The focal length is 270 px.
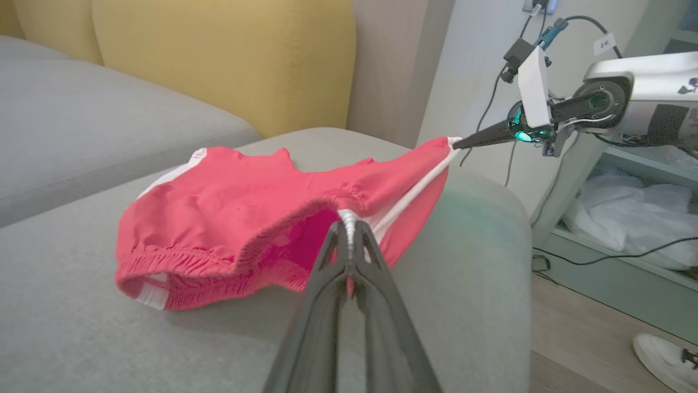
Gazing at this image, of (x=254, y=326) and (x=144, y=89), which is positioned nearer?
(x=254, y=326)

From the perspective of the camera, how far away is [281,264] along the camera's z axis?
0.182m

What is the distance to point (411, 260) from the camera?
275 millimetres

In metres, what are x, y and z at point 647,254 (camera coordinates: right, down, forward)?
(0.829, 0.126, 0.698)

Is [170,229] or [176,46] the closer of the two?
[170,229]

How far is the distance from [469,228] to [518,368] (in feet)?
0.540

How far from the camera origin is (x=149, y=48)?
0.925 metres

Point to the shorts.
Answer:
(229, 202)

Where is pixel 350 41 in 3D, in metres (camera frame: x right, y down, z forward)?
(0.005, -0.456, 0.717)

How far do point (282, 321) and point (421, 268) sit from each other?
0.473ft

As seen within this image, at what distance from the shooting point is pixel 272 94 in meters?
0.687

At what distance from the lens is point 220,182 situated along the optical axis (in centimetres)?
32.2

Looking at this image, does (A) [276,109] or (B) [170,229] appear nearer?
(B) [170,229]

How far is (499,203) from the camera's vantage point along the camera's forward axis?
1.354 ft

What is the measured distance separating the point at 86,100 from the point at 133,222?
0.625m

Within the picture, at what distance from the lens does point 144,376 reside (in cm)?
15.4

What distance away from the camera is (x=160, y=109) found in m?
0.586

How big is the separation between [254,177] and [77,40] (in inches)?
67.41
